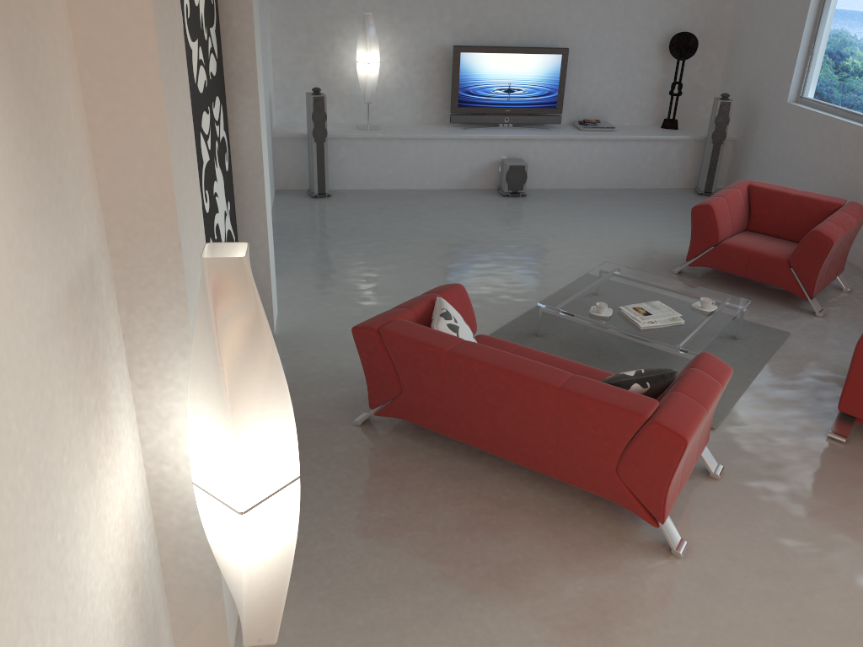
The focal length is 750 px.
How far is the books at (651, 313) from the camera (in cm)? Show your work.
Opposite edges: (618, 308), (684, 322)
Actual span ≈ 46.4 cm
Span in the image = √((684 - 618)² + (322 - 308)²) = 67 px
Distance from the camera = focal length × actual span / span in the image = 750 × 46.4 / 67 = 519.4 cm
